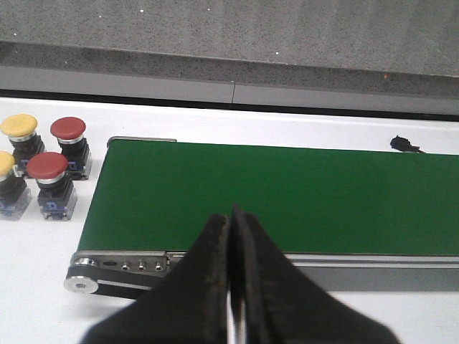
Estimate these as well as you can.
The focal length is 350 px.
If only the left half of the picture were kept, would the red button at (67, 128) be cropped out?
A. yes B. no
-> B
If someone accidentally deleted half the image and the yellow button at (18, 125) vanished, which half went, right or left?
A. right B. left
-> B
